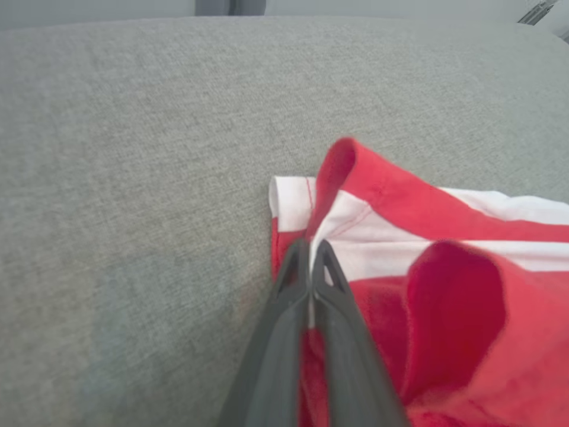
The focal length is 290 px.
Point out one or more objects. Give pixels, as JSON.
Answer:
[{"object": "cloth", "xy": [470, 296]}]

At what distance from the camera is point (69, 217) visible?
8.9cm

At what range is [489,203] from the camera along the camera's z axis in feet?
0.532

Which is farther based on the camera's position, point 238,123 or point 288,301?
point 238,123

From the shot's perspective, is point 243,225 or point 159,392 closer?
point 159,392

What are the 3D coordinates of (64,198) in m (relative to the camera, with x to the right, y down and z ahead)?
(-0.064, -0.004, 0.091)

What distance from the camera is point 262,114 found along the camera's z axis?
0.428 ft

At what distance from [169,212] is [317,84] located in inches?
3.96

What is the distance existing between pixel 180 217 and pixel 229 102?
0.056 m

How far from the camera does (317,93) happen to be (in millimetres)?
149

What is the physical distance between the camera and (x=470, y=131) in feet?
0.636

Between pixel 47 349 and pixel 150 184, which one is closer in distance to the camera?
pixel 47 349

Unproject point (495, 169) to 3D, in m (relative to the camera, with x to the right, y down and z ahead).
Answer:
(0.145, -0.031, 0.186)

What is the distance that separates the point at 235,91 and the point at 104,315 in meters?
0.098

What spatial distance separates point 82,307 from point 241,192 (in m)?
0.059

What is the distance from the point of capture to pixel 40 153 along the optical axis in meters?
0.094

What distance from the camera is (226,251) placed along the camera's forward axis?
0.100 m

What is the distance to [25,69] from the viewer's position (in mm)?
106
